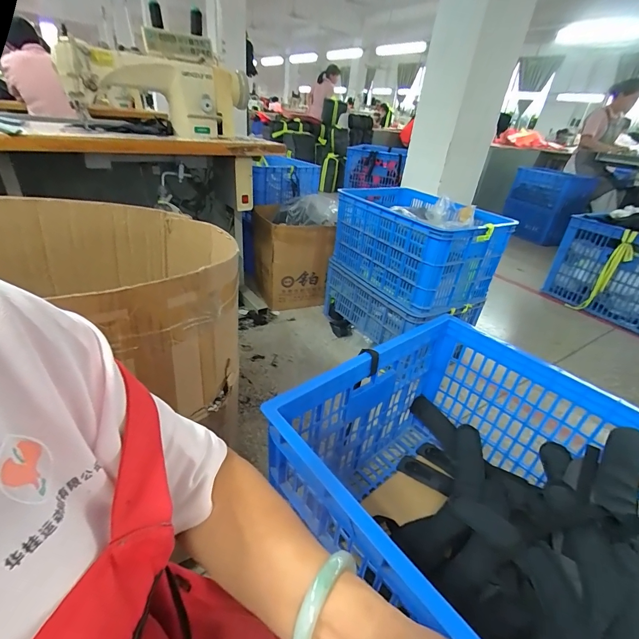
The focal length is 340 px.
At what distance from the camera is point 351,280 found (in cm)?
143.7

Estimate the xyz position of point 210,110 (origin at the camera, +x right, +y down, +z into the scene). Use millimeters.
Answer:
(-380, -725, 1176)

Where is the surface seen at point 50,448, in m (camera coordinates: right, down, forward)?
(-0.149, 0.072, 0.188)

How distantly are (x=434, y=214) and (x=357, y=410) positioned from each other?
827 mm

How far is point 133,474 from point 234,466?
120mm

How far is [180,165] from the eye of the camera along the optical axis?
1.175 meters

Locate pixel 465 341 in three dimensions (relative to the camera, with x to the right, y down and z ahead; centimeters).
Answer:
(39.9, 6.1, 92.2)

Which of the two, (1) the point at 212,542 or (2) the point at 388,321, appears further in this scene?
(2) the point at 388,321

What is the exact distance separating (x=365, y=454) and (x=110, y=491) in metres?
0.853

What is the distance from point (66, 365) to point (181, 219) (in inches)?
28.50

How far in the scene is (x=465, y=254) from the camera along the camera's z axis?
1126 mm

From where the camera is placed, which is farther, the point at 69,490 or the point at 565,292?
the point at 565,292

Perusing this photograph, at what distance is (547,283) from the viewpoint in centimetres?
215.3

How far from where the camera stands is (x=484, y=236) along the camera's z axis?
1067 millimetres

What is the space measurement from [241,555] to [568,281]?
2.347 m

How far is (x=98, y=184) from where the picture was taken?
4.014ft

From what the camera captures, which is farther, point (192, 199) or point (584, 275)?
point (584, 275)

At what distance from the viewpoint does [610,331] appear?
177.5cm

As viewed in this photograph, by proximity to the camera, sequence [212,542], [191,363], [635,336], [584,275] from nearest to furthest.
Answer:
[212,542], [191,363], [635,336], [584,275]

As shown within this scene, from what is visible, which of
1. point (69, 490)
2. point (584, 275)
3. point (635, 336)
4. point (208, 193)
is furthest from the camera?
point (584, 275)

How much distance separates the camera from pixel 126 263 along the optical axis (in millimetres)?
908

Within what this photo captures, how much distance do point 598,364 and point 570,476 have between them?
1.373 metres

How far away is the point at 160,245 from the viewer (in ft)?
2.987
